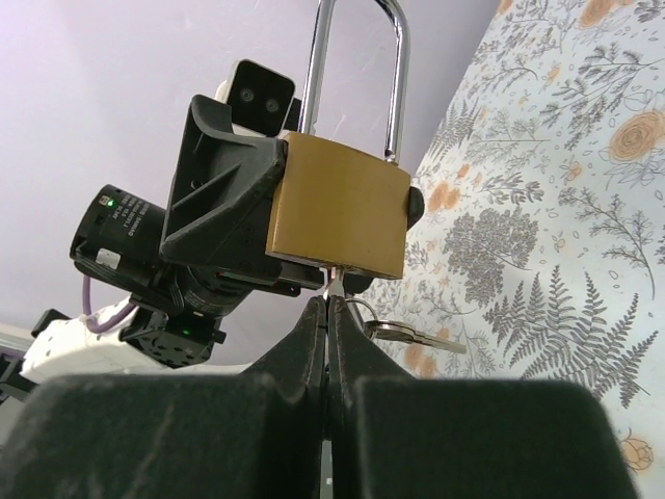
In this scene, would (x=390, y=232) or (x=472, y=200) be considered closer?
(x=390, y=232)

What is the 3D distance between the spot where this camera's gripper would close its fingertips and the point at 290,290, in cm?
8.2

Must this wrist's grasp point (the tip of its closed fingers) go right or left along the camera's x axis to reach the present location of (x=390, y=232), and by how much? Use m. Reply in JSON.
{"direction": "right", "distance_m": 0.024}

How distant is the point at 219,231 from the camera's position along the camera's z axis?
6.75 inches

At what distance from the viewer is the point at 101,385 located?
34mm

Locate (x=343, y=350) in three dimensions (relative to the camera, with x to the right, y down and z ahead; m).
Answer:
(0.002, 0.022, 0.093)

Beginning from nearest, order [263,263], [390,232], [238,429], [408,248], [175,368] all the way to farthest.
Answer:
[238,429] < [390,232] < [263,263] < [175,368] < [408,248]

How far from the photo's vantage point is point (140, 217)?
0.268 metres

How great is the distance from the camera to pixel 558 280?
32.2 cm

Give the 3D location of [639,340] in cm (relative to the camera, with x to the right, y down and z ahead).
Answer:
(18.8, 5.3, 24.8)

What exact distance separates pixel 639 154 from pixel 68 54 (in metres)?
0.723

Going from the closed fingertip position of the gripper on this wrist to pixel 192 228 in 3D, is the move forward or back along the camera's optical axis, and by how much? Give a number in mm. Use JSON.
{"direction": "forward", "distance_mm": 21}

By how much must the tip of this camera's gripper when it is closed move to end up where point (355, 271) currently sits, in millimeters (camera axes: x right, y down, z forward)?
(10, -12, 8)

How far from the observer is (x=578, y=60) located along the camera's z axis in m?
0.394

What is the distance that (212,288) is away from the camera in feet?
0.890

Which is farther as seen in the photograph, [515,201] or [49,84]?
[49,84]

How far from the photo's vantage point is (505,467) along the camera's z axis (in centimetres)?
3.0

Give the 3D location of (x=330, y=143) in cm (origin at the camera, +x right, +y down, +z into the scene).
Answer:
(-0.1, -4.0, 14.9)

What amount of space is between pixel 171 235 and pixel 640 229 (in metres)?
0.294

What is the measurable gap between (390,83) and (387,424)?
2.331 feet

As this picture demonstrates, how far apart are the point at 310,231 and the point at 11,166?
725 millimetres

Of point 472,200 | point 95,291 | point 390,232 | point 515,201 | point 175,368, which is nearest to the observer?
point 390,232

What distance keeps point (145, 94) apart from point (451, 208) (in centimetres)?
49.3

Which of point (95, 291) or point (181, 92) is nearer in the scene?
point (181, 92)

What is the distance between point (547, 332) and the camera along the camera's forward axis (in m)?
0.314

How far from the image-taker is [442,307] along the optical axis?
0.463m

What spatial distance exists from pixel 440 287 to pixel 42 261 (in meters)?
0.670
